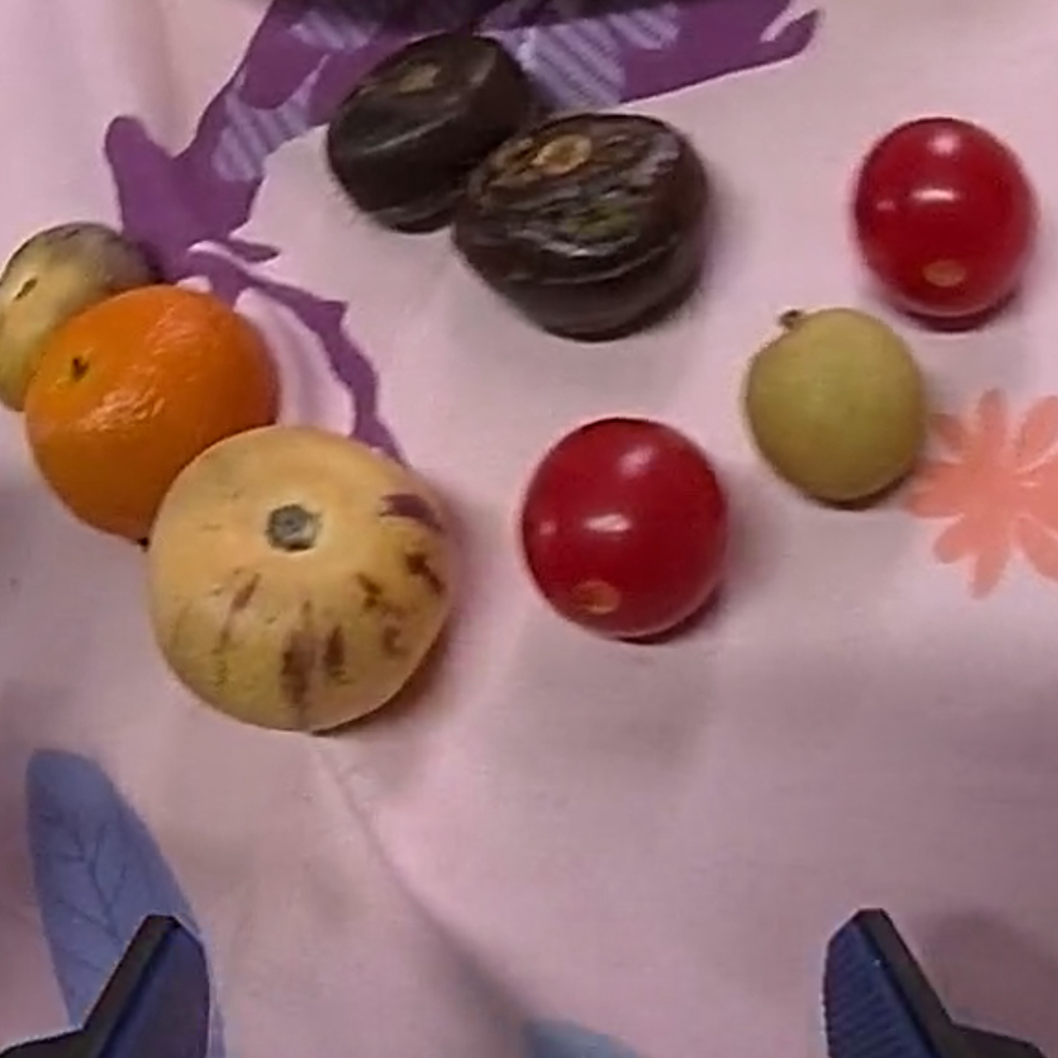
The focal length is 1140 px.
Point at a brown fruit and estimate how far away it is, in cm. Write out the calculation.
Location: (295, 549)
Edge pixels: (149, 579), (451, 579)
Size in the image = 451 - 149 = 302 px
True size ≈ 4.5 cm
Depth = focal length · true size / size in the image = 1140 · 4.5 / 302 = 17.0 cm
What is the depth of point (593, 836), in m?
0.16
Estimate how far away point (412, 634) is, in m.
0.16
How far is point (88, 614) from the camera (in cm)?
20.4
